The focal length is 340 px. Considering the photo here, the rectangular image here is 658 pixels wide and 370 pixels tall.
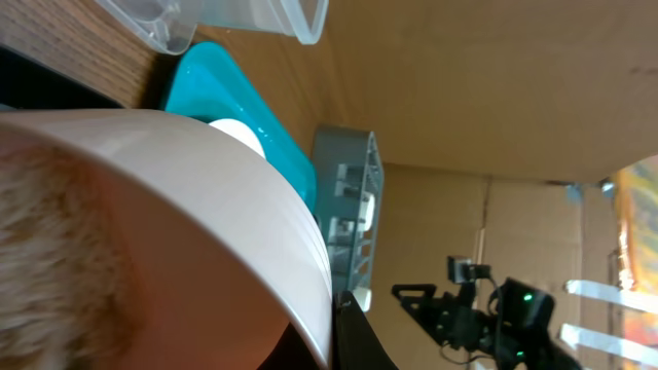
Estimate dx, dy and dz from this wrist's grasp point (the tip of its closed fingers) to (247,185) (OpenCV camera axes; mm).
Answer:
(-19, -34, -14)

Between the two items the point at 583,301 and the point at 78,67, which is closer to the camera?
the point at 78,67

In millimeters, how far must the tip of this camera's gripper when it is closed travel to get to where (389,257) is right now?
1067

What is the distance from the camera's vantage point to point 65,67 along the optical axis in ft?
0.536

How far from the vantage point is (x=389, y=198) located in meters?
1.179

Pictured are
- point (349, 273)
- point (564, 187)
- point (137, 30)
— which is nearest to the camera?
point (137, 30)

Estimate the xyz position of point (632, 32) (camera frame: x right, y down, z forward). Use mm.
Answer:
(449, -228, 492)

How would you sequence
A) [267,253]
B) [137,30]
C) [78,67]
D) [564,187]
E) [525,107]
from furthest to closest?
[564,187] > [525,107] > [137,30] > [78,67] > [267,253]

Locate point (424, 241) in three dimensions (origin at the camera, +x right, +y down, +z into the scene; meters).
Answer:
(0.309, 0.183, 1.106)

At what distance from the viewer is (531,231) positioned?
1017 mm

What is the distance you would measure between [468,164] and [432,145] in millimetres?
166

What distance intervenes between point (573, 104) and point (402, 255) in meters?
0.644

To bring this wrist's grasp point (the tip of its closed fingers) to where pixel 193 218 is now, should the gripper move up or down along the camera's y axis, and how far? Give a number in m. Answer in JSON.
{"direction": "up", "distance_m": 0.028}

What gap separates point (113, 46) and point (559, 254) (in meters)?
1.158

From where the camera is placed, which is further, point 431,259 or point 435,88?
point 431,259

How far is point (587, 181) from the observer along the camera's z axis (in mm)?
1019

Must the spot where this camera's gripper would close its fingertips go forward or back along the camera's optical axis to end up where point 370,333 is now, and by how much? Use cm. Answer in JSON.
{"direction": "back", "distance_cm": 2.8}

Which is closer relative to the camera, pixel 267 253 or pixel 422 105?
pixel 267 253

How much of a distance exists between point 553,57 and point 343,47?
1.219 ft

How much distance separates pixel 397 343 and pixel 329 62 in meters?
0.867

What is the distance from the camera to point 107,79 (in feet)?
0.612

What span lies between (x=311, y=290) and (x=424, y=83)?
719 millimetres

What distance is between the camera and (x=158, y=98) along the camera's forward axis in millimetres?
227

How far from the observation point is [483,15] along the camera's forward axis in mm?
521

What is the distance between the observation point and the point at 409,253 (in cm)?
110.9

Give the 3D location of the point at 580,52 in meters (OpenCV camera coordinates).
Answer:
(0.416, -0.221, 0.550)

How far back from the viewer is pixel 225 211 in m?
0.067
